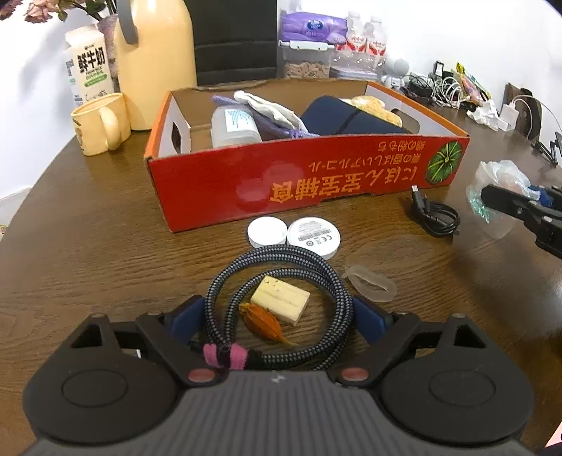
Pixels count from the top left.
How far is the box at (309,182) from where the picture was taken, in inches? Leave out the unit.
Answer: 8.2
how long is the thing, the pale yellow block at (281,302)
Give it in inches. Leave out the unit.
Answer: 1.3
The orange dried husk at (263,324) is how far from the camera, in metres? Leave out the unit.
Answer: 0.143
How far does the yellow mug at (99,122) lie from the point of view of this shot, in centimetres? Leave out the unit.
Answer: 29.3
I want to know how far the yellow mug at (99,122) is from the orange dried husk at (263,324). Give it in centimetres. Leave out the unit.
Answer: 36.6
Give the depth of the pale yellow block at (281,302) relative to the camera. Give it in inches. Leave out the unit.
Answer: 6.0
